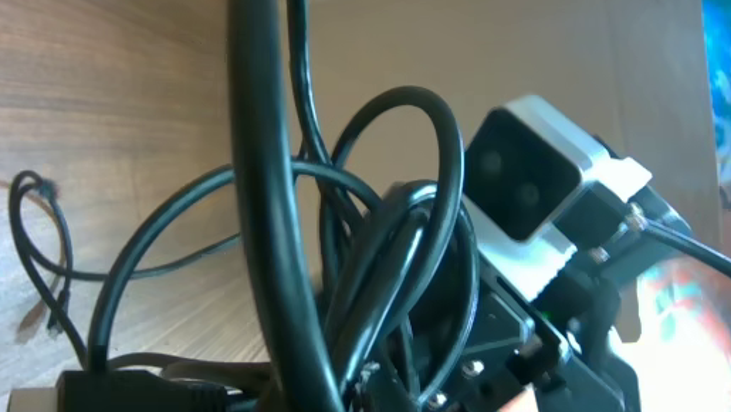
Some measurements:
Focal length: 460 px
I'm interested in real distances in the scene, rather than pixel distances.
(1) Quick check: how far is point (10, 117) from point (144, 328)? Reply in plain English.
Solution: In the real scene, point (10, 117) and point (144, 328) are separated by 26 cm, point to point.
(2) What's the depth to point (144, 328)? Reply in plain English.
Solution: The camera is separated from point (144, 328) by 51 cm.
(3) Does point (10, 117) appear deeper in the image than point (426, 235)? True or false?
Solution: True.
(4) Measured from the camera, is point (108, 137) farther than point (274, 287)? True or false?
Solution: True.
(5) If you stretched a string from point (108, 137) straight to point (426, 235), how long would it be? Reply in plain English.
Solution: Measured point to point, point (108, 137) and point (426, 235) are 49 cm apart.
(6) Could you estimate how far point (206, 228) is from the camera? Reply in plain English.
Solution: The estimated depth of point (206, 228) from the camera is 66 cm.
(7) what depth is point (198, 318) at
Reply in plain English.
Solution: The distance between the lens and point (198, 318) is 62 cm.
